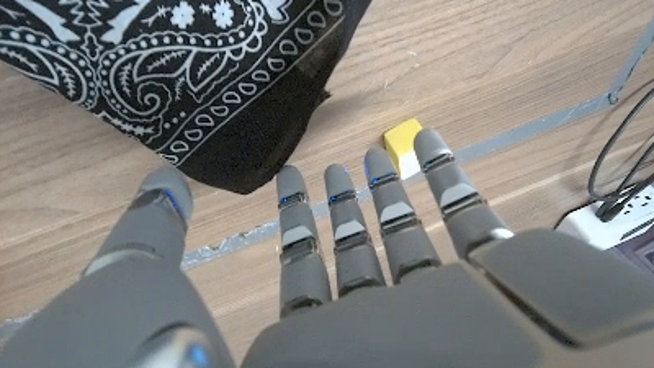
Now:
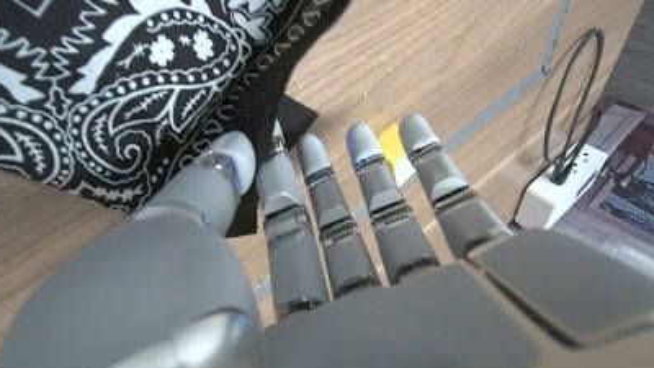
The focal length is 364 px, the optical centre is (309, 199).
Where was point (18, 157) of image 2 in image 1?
[55, 81]
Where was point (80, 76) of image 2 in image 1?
[110, 27]
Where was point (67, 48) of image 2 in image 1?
[100, 2]
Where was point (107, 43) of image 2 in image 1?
[134, 2]
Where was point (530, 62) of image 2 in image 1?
[594, 87]
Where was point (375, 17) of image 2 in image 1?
[406, 12]
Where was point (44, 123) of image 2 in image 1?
[79, 61]
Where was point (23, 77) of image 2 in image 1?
[63, 21]
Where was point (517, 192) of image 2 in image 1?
[555, 215]
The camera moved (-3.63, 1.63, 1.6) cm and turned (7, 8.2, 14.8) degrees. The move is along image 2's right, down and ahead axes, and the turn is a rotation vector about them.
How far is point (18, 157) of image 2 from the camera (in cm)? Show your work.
In image 1: (55, 81)
Lens distortion: small, but non-square pixels can throw off triangulation
Depth by eye ≈ 12.8 cm
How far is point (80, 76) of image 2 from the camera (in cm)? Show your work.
In image 1: (110, 27)
Lens distortion: small, but non-square pixels can throw off triangulation
Depth by eye ≈ 12.9 cm
